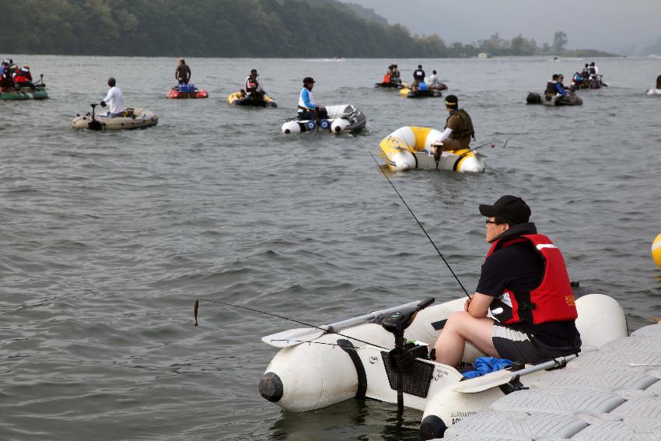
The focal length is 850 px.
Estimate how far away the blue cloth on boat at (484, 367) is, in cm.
600.4
